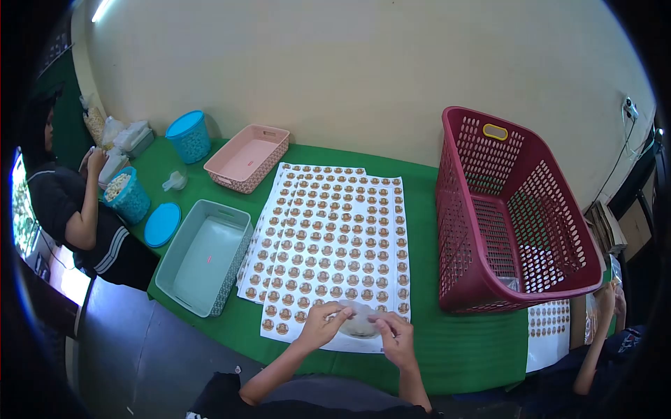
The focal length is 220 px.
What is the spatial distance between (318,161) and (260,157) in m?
0.246

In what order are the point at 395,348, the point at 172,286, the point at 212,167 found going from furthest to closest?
the point at 212,167
the point at 172,286
the point at 395,348

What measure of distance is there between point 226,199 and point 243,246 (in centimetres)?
23.6

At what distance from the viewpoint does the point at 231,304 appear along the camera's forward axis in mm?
475

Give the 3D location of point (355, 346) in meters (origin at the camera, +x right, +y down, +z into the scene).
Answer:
(0.035, 0.339, 0.422)

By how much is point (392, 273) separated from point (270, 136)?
0.734 meters

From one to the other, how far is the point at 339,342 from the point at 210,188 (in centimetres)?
71.3

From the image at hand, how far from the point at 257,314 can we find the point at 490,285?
0.509m

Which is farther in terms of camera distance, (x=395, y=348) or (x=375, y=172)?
(x=375, y=172)

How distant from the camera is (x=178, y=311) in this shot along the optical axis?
1.462ft

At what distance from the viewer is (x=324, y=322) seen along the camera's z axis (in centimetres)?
31.4

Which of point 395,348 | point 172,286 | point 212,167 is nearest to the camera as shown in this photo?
point 395,348

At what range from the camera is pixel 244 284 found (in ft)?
1.657

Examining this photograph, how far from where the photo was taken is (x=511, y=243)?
0.564 metres

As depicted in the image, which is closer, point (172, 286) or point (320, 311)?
point (320, 311)

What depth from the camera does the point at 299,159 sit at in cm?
81.5

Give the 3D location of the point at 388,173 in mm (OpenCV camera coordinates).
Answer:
(175, -108, 767)

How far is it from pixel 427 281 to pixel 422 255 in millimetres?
79

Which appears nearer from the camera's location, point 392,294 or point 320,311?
point 320,311

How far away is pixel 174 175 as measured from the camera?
2.261ft

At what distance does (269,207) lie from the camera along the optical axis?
66.3cm

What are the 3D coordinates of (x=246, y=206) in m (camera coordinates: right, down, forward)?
(-0.310, 0.013, 0.657)

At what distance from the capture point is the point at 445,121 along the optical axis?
1.598ft
